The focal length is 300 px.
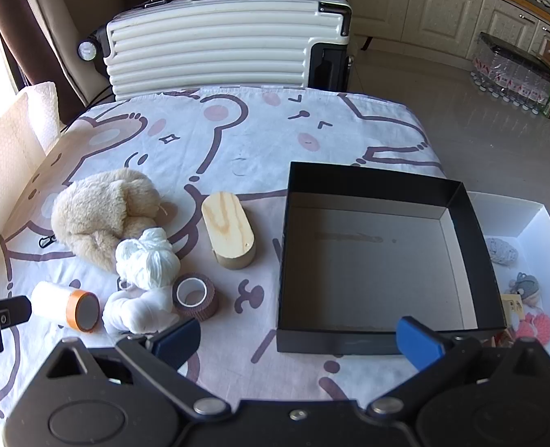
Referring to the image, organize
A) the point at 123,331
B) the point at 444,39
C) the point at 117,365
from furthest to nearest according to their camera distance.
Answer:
the point at 444,39 > the point at 123,331 > the point at 117,365

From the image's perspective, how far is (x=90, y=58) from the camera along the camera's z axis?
47.7cm

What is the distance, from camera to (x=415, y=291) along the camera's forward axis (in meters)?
0.289

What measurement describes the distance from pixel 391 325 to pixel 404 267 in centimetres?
7.1

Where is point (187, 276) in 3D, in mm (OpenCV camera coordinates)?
(-85, 49, 281)

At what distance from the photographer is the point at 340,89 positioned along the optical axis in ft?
1.823

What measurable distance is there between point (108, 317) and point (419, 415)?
0.938 feet

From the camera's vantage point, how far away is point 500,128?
0.841 m

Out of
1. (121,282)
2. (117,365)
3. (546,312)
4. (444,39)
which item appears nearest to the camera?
(117,365)

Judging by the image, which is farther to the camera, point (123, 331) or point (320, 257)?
point (320, 257)

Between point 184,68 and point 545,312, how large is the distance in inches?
33.72

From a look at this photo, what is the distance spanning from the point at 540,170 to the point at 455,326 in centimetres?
87.1

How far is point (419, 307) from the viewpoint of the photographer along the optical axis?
278mm

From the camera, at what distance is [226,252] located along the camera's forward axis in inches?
11.80

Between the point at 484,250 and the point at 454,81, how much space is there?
117.9 cm

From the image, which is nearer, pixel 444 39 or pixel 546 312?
pixel 546 312

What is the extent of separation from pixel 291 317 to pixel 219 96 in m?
0.424

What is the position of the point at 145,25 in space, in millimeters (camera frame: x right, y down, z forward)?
(-246, -367, 438)

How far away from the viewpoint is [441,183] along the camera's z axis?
1.001ft

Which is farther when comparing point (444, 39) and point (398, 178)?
point (444, 39)

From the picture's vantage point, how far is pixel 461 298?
277mm

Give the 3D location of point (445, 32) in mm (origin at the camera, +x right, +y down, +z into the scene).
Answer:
(750, -899, 1024)

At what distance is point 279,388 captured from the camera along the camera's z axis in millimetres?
237
